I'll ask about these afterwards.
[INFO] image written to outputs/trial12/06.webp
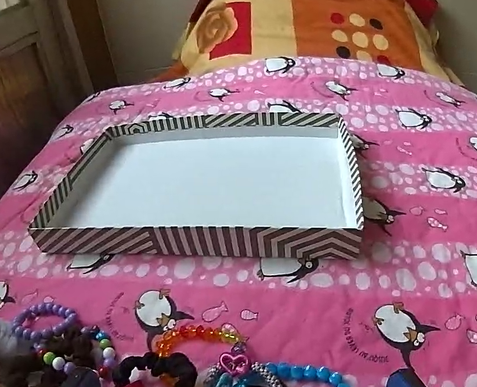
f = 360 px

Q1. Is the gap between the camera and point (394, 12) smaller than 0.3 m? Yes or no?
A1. no

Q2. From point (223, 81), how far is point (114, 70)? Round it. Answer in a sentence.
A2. The estimated distance from point (114, 70) to point (223, 81) is 0.49 m.

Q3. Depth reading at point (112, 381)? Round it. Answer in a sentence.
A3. In camera coordinates, point (112, 381) has a depth of 0.22 m.

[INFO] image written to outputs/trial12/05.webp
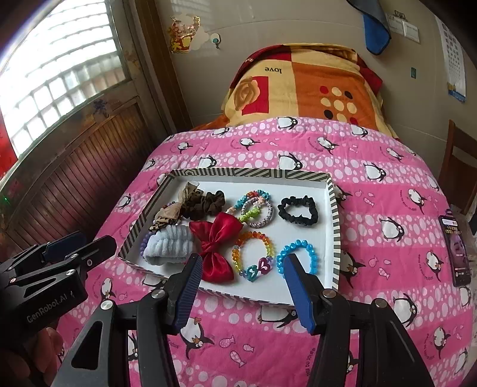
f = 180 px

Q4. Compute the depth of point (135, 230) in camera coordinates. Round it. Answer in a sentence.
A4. Point (135, 230) has a depth from the camera of 0.29 m.

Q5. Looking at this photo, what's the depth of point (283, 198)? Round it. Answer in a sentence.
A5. From the lens, point (283, 198) is about 0.32 m away.

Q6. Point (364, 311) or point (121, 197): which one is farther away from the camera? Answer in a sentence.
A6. Of the pair point (364, 311) and point (121, 197), the one farther out is point (121, 197).

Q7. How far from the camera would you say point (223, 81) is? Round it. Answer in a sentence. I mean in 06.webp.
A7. The z-distance from the camera to point (223, 81) is 0.62 m.

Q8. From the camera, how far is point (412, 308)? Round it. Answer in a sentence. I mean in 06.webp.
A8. Relative to the camera, point (412, 308) sits at a depth of 0.25 m.

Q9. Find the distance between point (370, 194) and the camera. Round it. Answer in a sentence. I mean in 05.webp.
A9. The distance from the camera to point (370, 194) is 0.29 m.

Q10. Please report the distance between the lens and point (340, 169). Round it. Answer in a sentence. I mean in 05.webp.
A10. The range from the camera to point (340, 169) is 0.33 m.

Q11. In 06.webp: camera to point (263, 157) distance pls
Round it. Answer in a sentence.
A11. The camera depth at point (263, 157) is 0.44 m.

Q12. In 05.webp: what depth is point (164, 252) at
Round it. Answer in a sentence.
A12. From the lens, point (164, 252) is about 0.23 m away.

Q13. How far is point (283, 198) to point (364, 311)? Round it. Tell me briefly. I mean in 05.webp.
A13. Straight-line distance, point (283, 198) to point (364, 311): 0.27 m.

